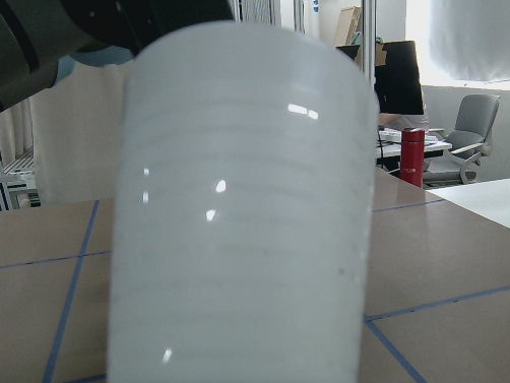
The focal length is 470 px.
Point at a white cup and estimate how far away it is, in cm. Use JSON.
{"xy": [246, 179], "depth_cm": 11.4}
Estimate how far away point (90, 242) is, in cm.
96.2
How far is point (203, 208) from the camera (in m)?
0.11
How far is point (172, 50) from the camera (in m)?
0.13
